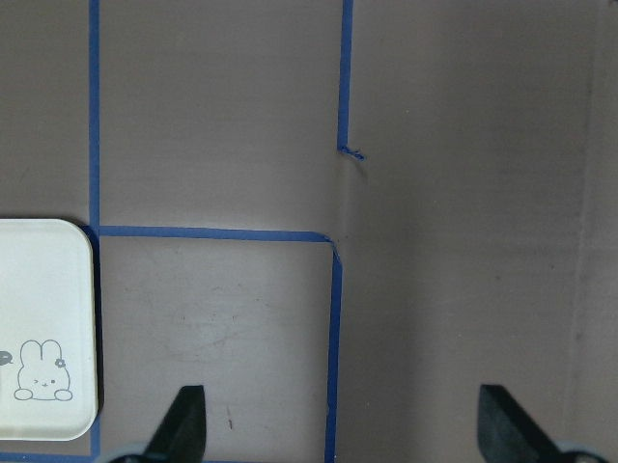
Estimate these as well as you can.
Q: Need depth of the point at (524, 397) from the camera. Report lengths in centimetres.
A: 45.4
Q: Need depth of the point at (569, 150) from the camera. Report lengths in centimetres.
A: 43.5
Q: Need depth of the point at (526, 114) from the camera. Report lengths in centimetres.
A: 43.2
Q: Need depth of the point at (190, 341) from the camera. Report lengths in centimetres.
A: 44.9
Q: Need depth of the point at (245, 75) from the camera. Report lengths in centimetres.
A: 42.9
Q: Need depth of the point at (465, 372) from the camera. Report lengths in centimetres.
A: 45.2
